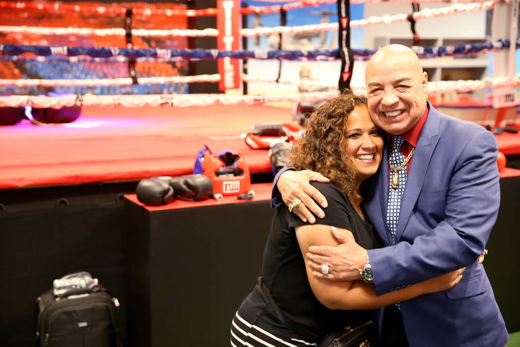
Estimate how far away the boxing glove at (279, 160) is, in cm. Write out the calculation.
Edges: (286, 141), (274, 174)
Physical size ≈ 17.6 cm
Apparent size = √((286 − 274)² + (174 − 141)²) = 35 px
Focal length ≈ 550 px
Depth = focal length × physical size ÷ apparent size = 550 × 17.6 ÷ 35 = 276.6 cm
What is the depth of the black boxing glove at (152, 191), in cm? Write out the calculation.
Edges: (135, 191), (174, 191)
Physical size ≈ 15.9 cm
Apparent size = 174 − 135 = 39 px
Depth = focal length × physical size ÷ apparent size = 550 × 15.9 ÷ 39 = 224.2 cm
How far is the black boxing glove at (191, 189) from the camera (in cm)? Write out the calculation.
Edges: (170, 185), (212, 184)
Physical size ≈ 18.2 cm
Apparent size = √((212 − 170)² + (185 − 184)²) = 42 px
Depth = focal length × physical size ÷ apparent size = 550 × 18.2 ÷ 42 = 238.3 cm
